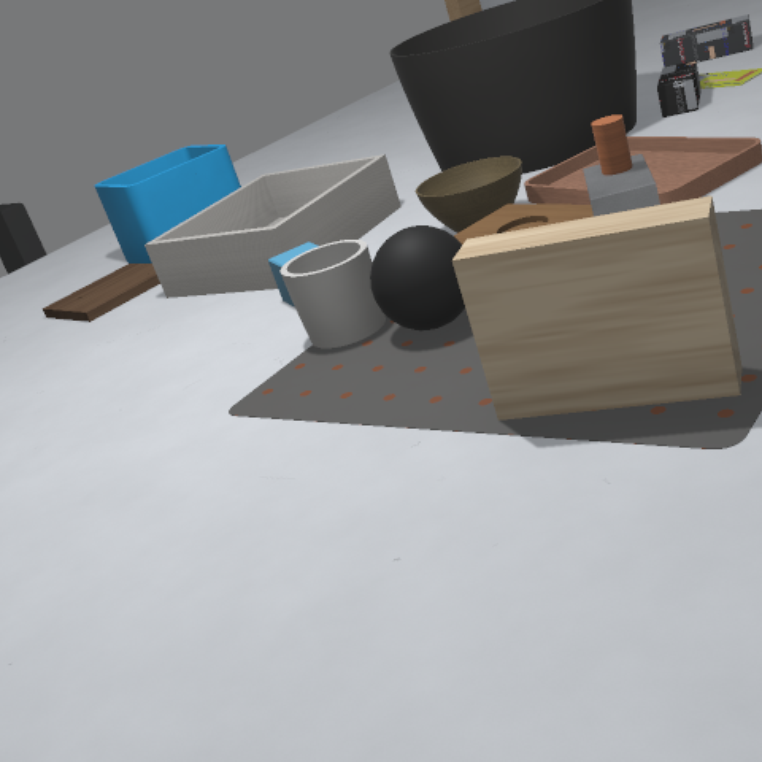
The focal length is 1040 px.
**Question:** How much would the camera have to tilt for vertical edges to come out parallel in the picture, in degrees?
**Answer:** about 23 deg

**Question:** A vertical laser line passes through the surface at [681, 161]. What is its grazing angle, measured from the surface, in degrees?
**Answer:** about 90 deg

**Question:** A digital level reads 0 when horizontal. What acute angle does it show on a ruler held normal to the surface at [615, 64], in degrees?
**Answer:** about 8 deg

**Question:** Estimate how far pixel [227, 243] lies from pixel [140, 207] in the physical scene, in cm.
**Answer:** about 19.1 cm

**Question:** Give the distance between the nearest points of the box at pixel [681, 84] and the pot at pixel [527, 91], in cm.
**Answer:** about 2.0 cm

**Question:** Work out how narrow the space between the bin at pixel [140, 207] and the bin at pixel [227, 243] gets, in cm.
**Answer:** about 3.8 cm

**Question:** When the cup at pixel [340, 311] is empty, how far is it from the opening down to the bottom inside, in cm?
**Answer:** about 4.7 cm

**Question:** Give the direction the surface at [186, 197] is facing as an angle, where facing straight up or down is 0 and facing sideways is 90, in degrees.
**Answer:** about 90 deg

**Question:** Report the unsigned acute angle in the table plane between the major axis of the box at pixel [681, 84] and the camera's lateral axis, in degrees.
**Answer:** about 72 deg

